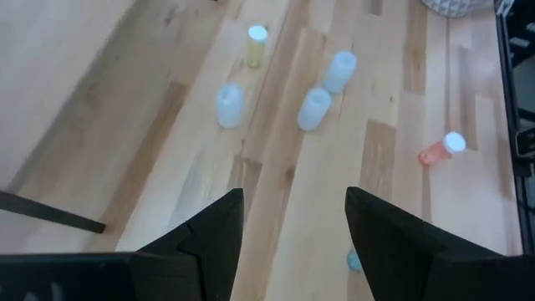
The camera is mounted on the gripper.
The physical width of the white labelled bottle located at (316, 104) comes out to 3 cm.
Seen from the camera, the white labelled bottle located at (316, 104) lies at a depth of 34 cm.
By my estimate, the white cap located at (454, 141) is 34 cm from the camera.
